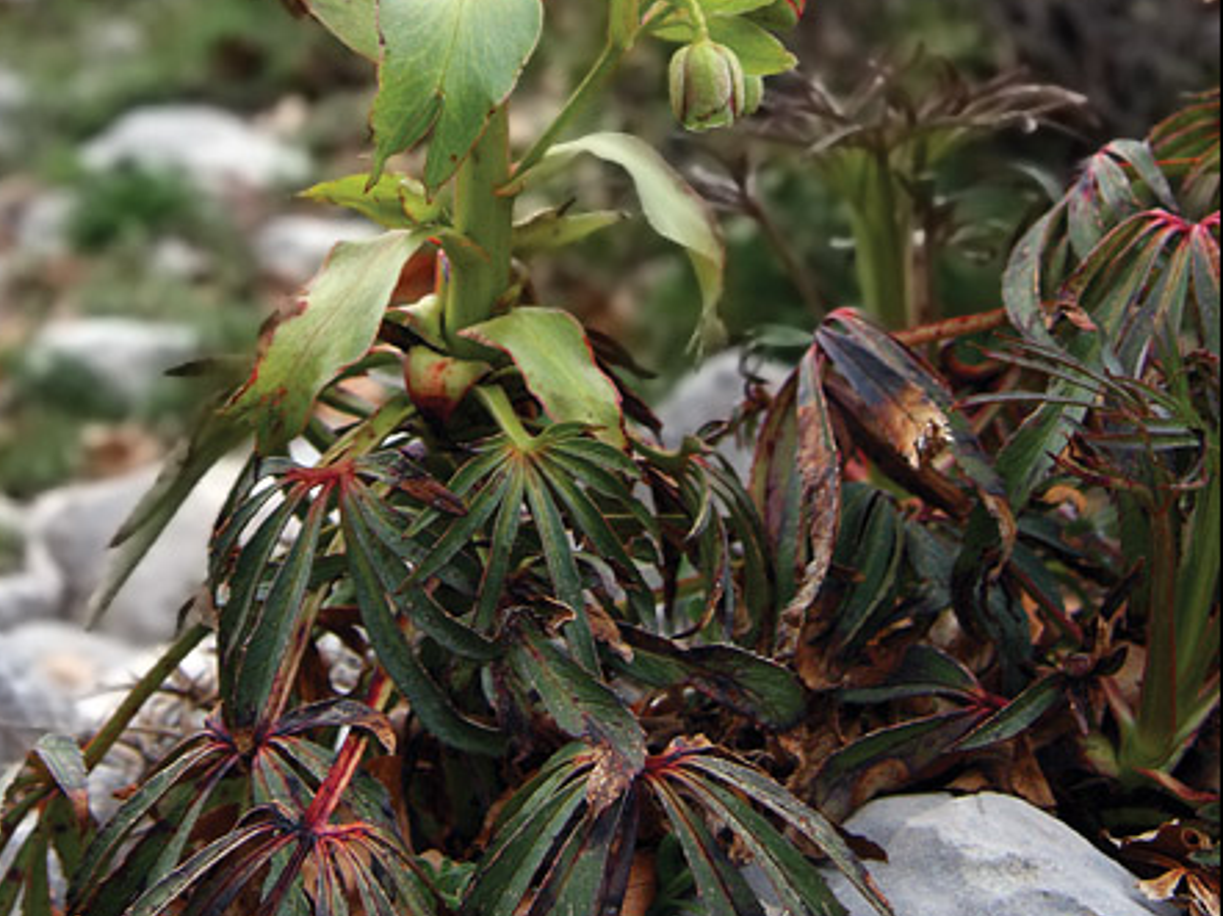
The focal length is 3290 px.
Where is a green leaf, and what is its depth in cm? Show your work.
Position in the image: (322, 336)
Endpoints: (255, 441), (397, 231)
Span in the image = √((397 - 255)² + (441 - 231)²) = 254 px
Real span ≈ 5.6 cm
Depth = focal length × real span / span in the image = 3290 × 5.6 / 254 = 72.5 cm
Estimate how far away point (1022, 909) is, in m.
0.70
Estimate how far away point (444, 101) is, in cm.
67.2
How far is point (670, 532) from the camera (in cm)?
74.1
